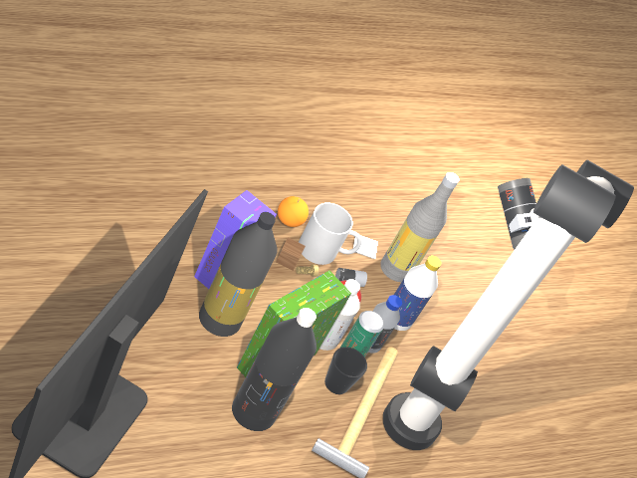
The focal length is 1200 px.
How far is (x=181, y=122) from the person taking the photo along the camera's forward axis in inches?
107.08

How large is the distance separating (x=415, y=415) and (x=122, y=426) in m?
0.560

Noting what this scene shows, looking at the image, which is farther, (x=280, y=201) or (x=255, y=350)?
(x=280, y=201)

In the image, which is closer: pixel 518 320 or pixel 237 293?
pixel 237 293

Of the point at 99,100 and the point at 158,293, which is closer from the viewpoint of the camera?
the point at 158,293

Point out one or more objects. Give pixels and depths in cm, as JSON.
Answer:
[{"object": "battery", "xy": [351, 274], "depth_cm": 255.0}, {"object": "tile", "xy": [367, 247], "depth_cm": 266.1}]

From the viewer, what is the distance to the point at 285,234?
8.546 feet

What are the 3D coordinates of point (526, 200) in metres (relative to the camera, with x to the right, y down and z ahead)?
(0.406, -0.075, 2.348)

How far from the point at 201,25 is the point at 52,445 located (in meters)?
1.270

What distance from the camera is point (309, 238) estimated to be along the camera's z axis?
2.549 metres

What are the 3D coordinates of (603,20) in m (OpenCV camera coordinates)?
(0.865, -0.663, 3.640)

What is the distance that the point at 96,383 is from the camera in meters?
2.022

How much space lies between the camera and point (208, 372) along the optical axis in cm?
229.9

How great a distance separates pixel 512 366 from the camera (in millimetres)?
2580

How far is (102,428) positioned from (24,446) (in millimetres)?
334

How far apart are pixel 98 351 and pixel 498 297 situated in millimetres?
673

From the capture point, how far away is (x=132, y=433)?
2.156m

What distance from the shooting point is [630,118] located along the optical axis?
131.87 inches
